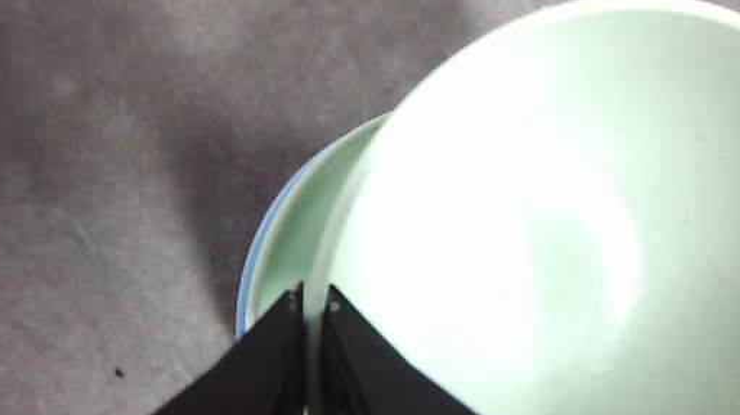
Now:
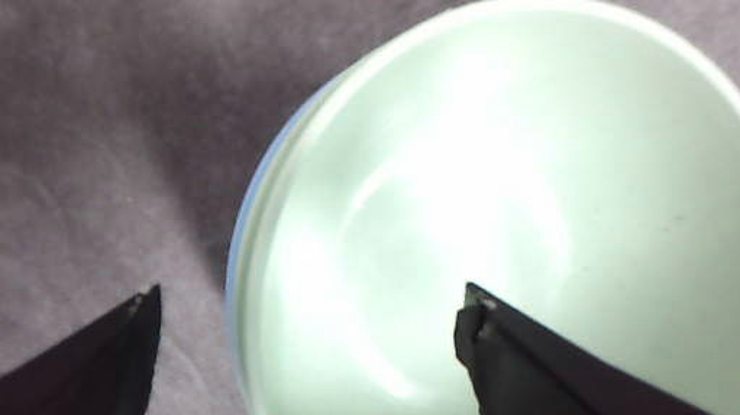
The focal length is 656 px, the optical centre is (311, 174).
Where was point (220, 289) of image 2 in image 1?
[228, 322]
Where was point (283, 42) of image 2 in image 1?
[287, 117]
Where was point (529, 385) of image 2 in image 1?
on the gripper
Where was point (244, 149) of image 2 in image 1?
[251, 204]
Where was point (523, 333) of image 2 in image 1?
on the gripper
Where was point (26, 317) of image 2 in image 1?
[60, 339]
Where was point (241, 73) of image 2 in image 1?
[252, 140]
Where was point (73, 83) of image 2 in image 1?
[113, 143]
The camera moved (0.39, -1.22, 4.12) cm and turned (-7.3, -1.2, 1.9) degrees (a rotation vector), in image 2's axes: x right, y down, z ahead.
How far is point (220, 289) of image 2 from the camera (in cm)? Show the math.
Same point in image 1: (228, 322)
Lens distortion: small
Without the rotation = (228, 322) rotated by (7.3, 1.2, -1.9) degrees = (247, 238)
Parallax in y = 238 - 289 = -51 px
Pixels from centre = 238 - 174 = 64 px
Depth = (focal length * move down - pixels from centre * move ahead) / parallax = (656 * (-1.22) - 64 * 4.12) / (-51) = (-800.32 - 263.68) / (-51) = -1064 / (-51) = 20.9 cm
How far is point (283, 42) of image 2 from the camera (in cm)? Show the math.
Same point in image 1: (287, 117)
Lens distortion: small
Without the rotation = (287, 117) rotated by (7.3, 1.2, -1.9) degrees = (297, 32)
Parallax in x = 297 - 283 = 14 px
Pixels from centre = 297 - 311 = -14 px
Depth = (focal length * move right - pixels from centre * move ahead) / parallax = (656 * 0.39 - (-14) * 4.12) / 14 = (255.84 - (-57.68)) / 14 = 313.52 / 14 = 22.4 cm
